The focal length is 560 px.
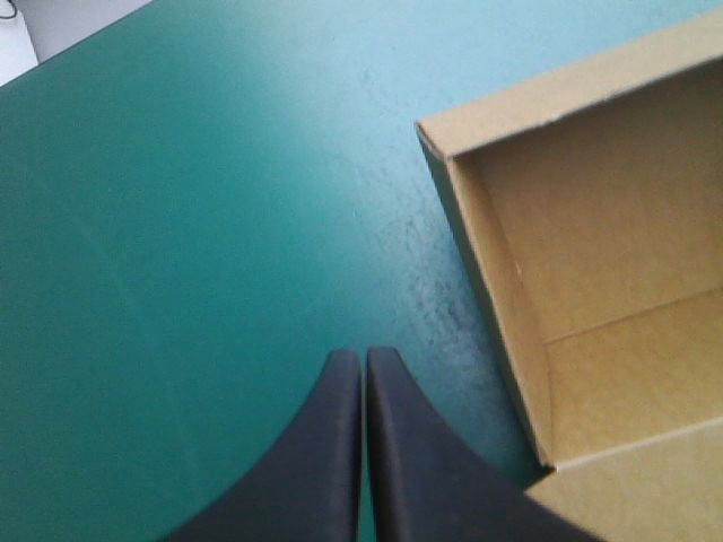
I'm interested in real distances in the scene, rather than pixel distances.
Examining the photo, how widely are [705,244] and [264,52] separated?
1.212 feet

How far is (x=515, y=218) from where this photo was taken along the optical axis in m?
0.394

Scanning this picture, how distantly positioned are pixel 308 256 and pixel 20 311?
25.5 cm

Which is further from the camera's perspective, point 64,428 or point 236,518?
point 64,428

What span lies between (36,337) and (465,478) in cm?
48.8

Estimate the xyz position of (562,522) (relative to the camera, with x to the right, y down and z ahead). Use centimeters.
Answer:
(2.2, 3.0, 6.1)

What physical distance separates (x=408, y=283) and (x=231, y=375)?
15.2cm

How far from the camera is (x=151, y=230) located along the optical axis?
0.469m

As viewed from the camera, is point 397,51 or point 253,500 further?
point 397,51

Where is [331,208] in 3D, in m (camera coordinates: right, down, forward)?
(-0.020, -0.028, 0.438)

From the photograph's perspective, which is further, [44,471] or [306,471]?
[44,471]

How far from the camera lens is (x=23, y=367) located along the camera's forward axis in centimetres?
46.4

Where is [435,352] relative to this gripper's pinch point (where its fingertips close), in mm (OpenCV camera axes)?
(54, 46, 275)

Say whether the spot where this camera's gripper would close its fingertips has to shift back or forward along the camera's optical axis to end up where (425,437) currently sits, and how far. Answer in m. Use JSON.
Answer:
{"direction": "back", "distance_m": 0.039}

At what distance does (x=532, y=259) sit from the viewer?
390 millimetres

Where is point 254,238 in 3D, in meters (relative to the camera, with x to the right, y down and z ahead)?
(-0.082, -0.004, 0.446)

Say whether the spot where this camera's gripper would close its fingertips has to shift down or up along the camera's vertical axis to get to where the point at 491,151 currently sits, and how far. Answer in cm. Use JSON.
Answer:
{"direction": "up", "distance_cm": 9.7}

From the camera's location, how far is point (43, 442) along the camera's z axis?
0.444 meters

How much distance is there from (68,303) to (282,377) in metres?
0.199

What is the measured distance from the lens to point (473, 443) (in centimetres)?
37.5

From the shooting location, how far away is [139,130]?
497mm

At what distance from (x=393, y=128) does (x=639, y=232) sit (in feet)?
0.632

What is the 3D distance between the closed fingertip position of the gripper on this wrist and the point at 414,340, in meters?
0.286

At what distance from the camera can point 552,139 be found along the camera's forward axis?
390mm

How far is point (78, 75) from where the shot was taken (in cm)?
52.8
